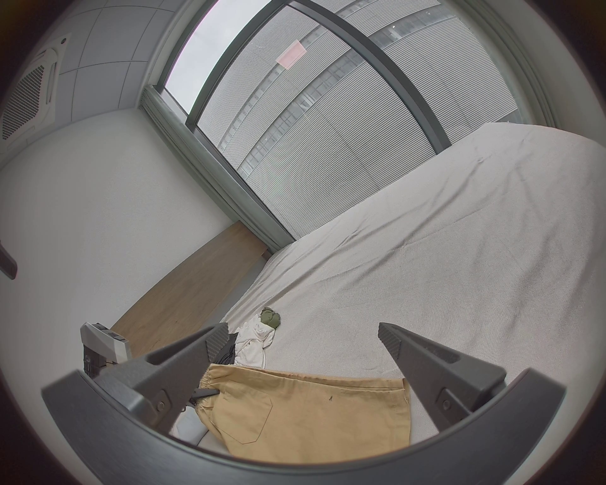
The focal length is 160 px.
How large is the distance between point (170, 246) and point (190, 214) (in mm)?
349

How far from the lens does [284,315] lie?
0.56 metres

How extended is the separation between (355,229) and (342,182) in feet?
1.85

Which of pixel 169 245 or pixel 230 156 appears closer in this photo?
pixel 169 245

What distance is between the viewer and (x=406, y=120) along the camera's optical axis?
77.6cm

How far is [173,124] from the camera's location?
3.483ft

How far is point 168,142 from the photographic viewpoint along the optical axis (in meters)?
1.19

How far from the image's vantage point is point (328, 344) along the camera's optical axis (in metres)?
0.33

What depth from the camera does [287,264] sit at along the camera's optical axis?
1017 millimetres

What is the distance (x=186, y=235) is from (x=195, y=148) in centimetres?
77.2

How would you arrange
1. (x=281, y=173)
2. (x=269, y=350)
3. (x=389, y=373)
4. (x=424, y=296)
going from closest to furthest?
(x=389, y=373) → (x=424, y=296) → (x=269, y=350) → (x=281, y=173)

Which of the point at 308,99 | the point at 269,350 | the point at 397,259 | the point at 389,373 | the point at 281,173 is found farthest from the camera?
the point at 281,173

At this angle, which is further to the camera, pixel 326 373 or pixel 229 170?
pixel 229 170

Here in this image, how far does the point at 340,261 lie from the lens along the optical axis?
1.947ft

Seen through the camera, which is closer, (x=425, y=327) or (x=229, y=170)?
(x=425, y=327)

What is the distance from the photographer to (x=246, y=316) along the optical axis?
75.7 cm

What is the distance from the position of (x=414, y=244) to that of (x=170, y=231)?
1.45 metres

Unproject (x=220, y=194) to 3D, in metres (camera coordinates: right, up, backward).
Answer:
(-0.733, 0.444, -1.339)

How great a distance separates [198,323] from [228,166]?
4.285 feet

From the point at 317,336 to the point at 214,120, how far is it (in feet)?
5.87

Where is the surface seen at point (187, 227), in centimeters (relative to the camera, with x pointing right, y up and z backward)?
(-92.9, 13.3, -115.5)

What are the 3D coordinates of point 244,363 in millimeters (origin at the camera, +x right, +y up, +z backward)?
(-174, -361, -407)

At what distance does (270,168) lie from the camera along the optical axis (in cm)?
126.7
